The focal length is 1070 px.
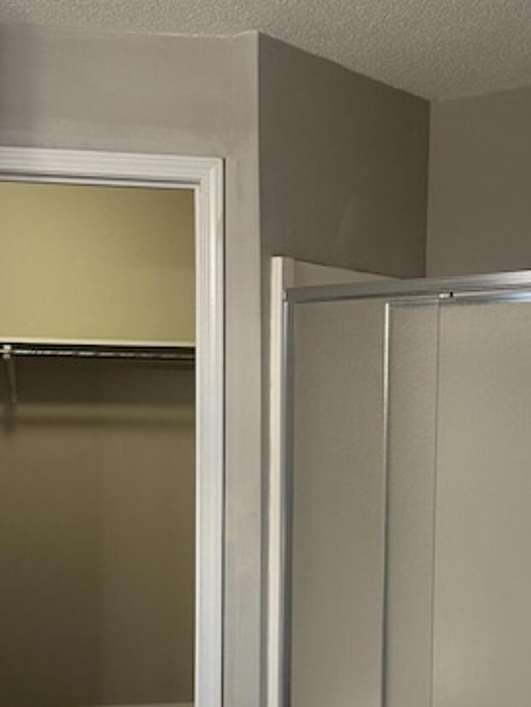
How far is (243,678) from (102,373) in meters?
2.05

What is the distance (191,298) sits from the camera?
464 centimetres

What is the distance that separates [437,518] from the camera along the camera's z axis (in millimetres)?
2718

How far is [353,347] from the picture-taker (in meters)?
2.90

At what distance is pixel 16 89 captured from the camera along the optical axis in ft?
9.86

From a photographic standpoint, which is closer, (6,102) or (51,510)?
(6,102)

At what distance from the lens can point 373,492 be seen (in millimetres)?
2857

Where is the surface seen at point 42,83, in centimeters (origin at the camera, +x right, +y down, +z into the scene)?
(-59, -70, 301)

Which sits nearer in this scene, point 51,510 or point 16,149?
point 16,149

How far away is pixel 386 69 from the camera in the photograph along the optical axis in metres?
3.33

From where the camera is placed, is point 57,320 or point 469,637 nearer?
point 469,637

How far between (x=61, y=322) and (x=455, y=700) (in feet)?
8.34

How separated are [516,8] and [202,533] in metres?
1.58

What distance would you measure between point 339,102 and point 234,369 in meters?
0.88

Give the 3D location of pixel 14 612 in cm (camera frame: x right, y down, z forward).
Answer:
(-110, 113, 462)

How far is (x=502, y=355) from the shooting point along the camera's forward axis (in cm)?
263

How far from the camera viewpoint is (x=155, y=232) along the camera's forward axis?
463 centimetres

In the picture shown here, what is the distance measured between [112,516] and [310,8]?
2.54m

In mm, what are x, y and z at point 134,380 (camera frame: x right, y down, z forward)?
(-569, 130, 4737)

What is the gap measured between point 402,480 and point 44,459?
7.50 ft

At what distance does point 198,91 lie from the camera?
3057 mm
